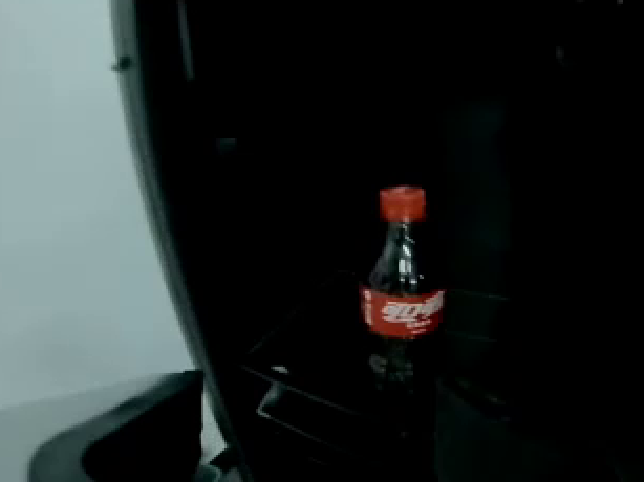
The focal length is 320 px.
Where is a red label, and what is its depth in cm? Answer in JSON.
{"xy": [393, 315], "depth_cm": 20.5}
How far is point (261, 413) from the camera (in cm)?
31.3
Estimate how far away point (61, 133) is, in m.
0.408
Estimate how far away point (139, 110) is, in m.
0.191
